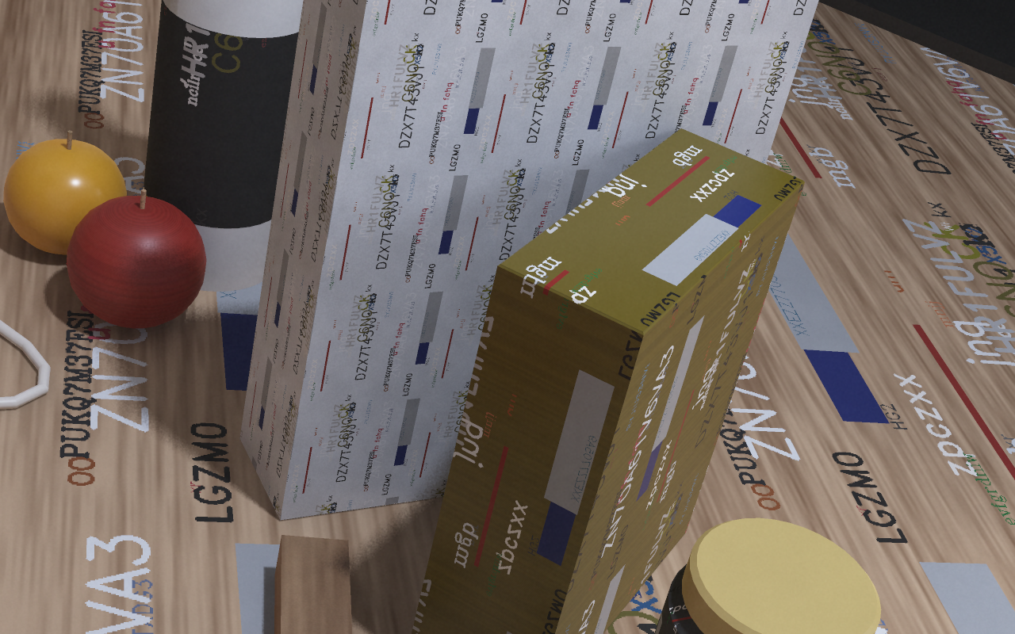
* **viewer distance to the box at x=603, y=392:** 59.6cm
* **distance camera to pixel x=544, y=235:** 61.9cm
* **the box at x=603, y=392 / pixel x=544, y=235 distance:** 6.5cm
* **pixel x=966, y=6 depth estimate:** 148.6cm
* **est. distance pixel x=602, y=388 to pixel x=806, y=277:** 47.7cm
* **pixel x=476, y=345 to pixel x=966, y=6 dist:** 90.0cm
